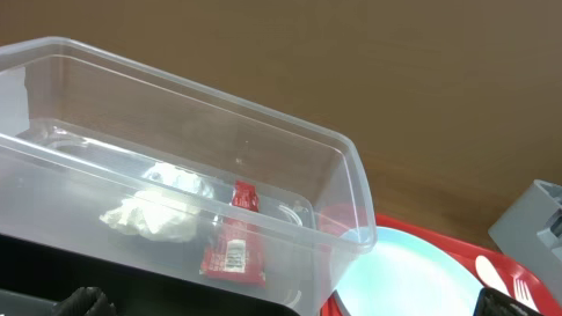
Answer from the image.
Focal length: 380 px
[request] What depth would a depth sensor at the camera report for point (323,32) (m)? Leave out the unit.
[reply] 0.551
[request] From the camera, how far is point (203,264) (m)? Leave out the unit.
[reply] 0.262
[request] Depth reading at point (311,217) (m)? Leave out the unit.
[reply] 0.414
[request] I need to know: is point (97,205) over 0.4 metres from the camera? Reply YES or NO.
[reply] NO
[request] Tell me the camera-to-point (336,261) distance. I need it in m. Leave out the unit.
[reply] 0.249
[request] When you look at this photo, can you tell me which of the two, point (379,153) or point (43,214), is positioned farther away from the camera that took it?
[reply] point (379,153)
